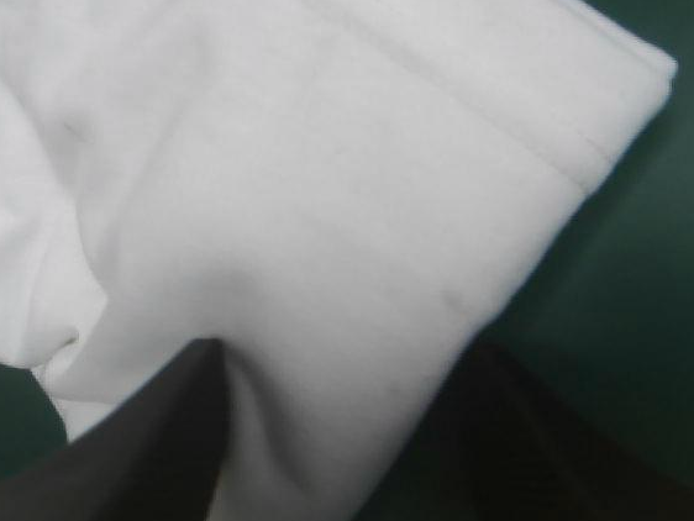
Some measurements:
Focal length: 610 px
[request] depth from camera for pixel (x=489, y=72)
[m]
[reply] Close to 0.105 metres.
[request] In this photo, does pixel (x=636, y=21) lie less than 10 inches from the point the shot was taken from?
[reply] yes
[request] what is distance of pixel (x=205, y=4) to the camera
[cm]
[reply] Maybe 12.4 centimetres.
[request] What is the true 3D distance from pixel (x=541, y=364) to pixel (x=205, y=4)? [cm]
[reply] Around 10.0 centimetres.
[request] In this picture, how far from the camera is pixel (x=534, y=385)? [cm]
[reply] About 10.1 centimetres from the camera.
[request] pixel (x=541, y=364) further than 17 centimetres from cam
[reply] no
